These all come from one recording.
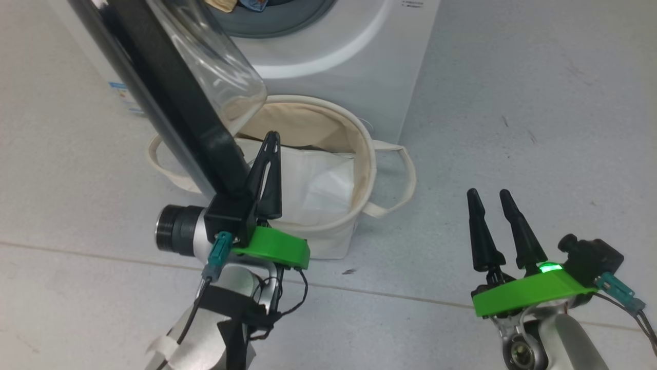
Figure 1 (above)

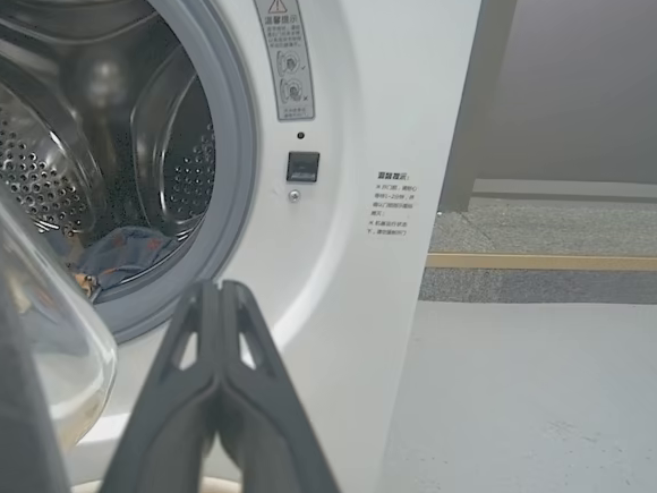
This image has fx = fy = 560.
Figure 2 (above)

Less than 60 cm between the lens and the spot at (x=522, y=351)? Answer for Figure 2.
nope

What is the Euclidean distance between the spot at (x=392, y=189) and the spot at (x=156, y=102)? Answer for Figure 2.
43.7 cm

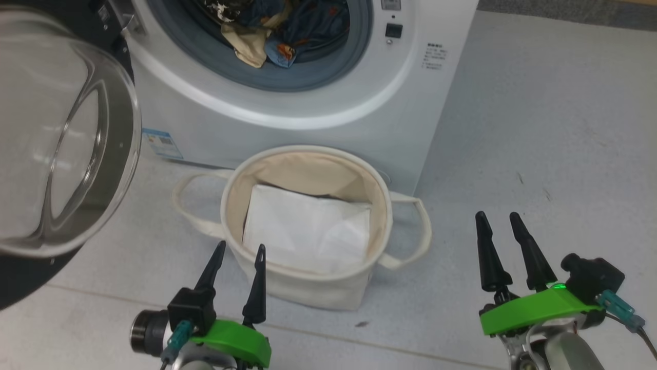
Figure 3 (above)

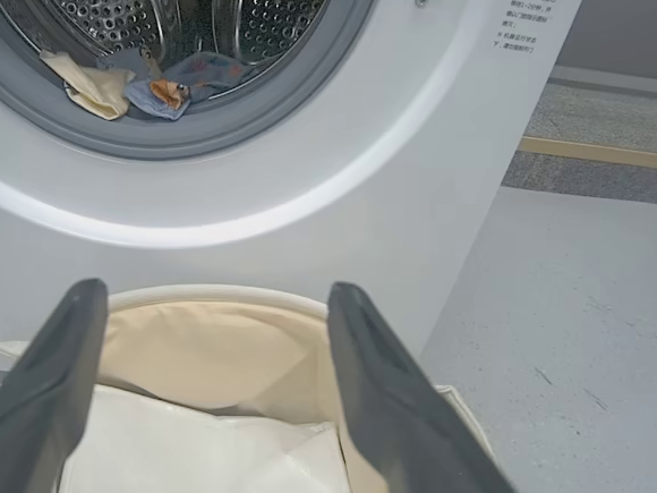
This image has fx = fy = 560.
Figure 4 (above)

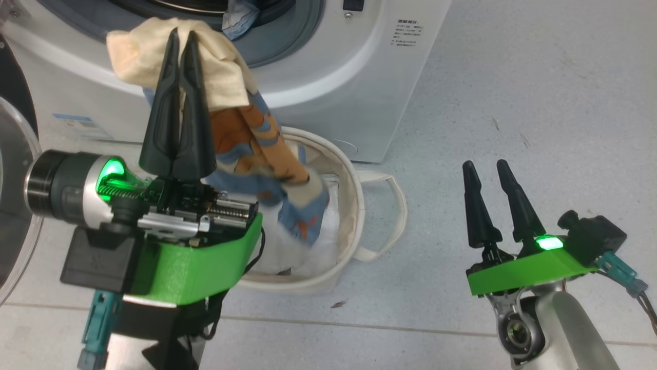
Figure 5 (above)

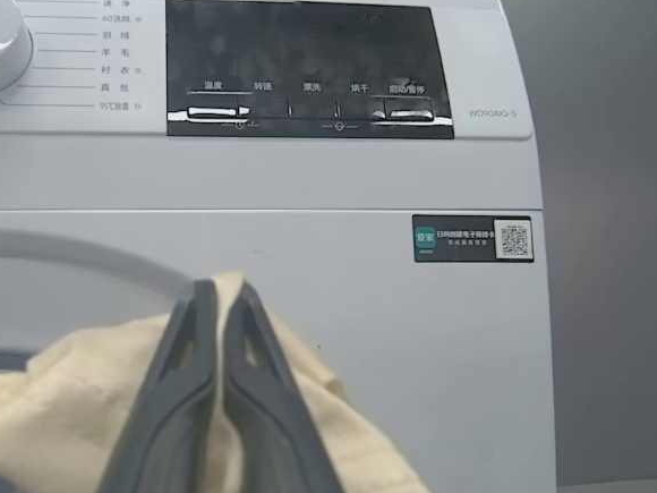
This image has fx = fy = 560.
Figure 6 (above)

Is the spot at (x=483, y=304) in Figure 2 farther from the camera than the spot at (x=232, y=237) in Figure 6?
yep

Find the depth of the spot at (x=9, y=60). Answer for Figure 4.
40.9 cm

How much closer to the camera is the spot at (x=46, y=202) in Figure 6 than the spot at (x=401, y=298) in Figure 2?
19.7 cm

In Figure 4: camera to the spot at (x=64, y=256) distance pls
47.9 cm

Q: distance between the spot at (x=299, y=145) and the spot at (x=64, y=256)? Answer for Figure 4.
23.8 cm

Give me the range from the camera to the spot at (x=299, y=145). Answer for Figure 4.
45.7 cm

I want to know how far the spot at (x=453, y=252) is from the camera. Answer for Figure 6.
30.1 cm

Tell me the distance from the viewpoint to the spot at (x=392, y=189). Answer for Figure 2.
40.0 cm

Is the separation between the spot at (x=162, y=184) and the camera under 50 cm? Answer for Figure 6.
yep

